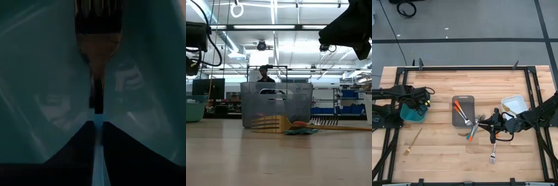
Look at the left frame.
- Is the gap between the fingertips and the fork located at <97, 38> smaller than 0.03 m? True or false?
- false
